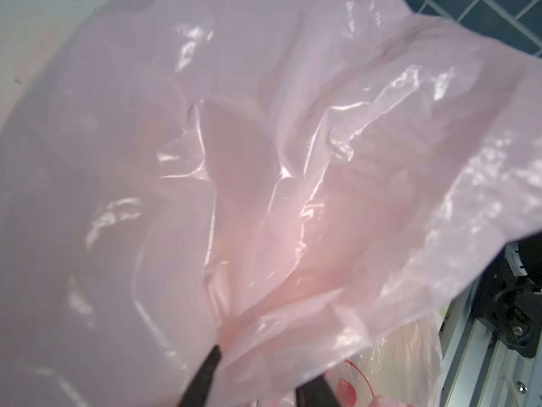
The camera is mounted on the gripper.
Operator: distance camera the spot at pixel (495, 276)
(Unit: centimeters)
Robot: 26.8 cm
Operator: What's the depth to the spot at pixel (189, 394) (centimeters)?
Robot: 6.1 cm
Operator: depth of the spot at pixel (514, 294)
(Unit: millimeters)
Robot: 255 mm
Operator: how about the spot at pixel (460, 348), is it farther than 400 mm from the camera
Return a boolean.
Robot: False
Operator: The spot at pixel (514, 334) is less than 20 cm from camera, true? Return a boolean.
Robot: False
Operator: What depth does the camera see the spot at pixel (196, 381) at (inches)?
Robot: 2.6 in
